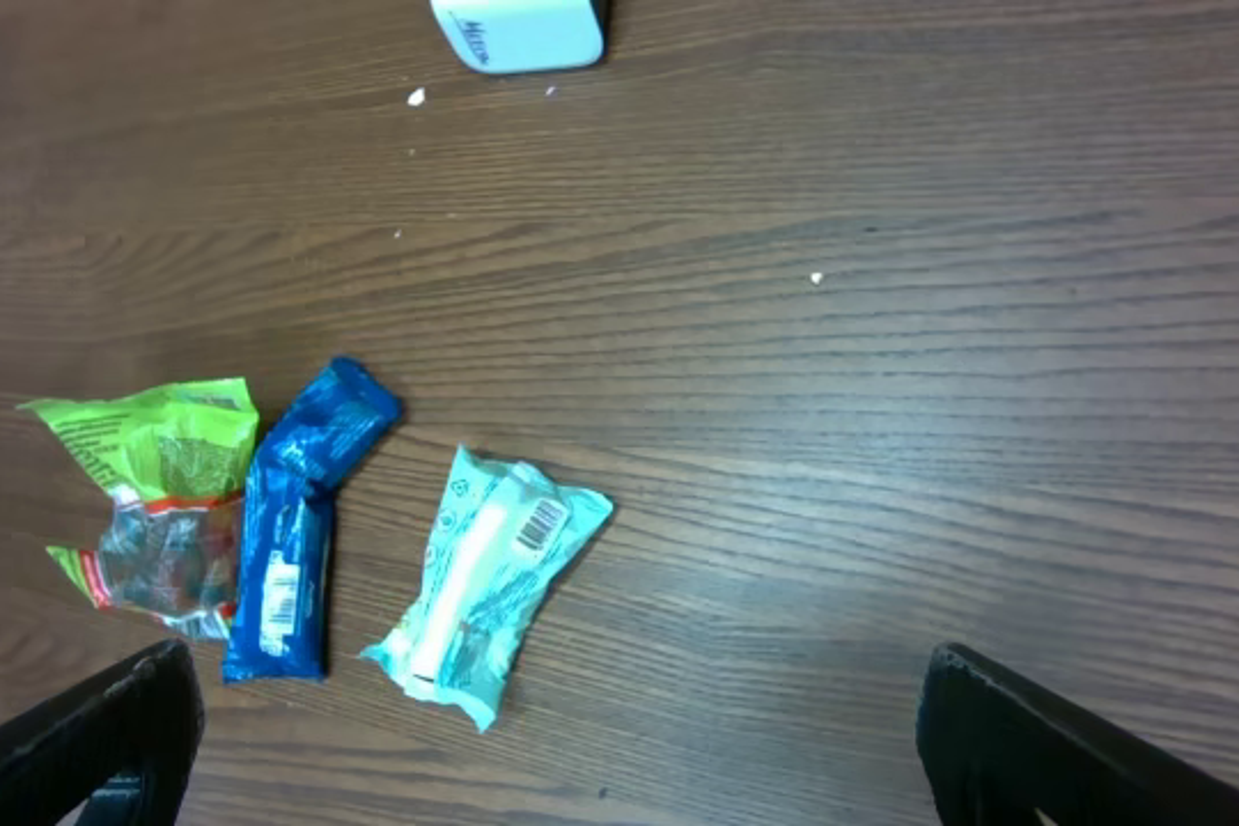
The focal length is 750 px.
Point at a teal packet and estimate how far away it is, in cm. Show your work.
Location: (519, 524)
Edge pixels: (430, 701), (539, 470)
Span in pixels = √((539 − 430)² + (701 − 470)²) = 255 px
Physical span ≈ 12.0 cm
Distance = focal length × physical span / span in pixels = 750 × 12.0 / 255 = 35.3 cm
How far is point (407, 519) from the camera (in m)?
0.410
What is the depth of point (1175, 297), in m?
0.298
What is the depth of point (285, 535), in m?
0.401
